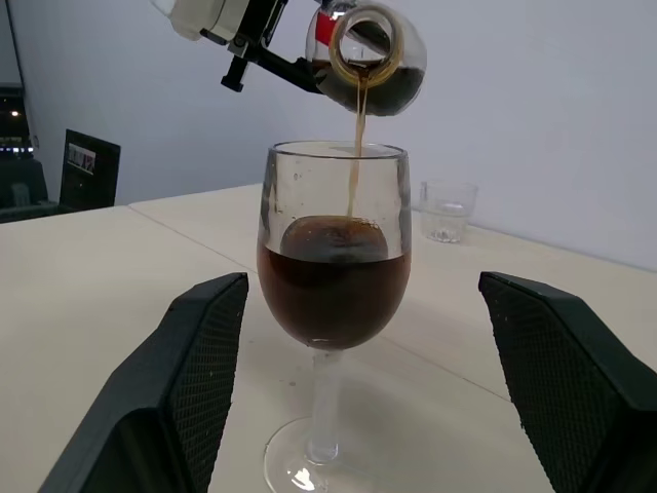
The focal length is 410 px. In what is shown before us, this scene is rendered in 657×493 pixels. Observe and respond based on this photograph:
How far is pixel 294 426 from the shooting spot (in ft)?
0.846

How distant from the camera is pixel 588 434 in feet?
0.207

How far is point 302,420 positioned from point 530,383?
0.690 feet

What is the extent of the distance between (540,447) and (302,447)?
19.3 centimetres

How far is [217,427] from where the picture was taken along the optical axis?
79 millimetres

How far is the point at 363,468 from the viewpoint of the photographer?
23.4 cm

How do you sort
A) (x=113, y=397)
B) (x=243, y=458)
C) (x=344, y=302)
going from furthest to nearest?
1. (x=243, y=458)
2. (x=344, y=302)
3. (x=113, y=397)

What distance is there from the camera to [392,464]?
23.7 cm

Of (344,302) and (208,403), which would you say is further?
(344,302)

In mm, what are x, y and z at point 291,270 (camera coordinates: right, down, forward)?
(-13, 9, 163)

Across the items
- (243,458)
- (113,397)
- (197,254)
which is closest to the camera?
(113,397)

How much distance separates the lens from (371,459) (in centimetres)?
24.0

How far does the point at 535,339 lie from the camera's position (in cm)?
7.7

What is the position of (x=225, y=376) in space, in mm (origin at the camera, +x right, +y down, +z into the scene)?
(-20, 27, 84)

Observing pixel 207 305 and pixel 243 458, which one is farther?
pixel 243 458

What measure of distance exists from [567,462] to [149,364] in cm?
7.1

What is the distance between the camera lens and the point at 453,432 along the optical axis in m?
0.263

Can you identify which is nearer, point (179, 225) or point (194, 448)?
point (194, 448)

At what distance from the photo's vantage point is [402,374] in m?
0.316

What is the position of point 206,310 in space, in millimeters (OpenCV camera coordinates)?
(-21, 12, 74)

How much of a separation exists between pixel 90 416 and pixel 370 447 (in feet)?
0.731

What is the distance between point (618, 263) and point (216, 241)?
0.564m

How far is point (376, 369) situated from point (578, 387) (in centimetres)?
26.4
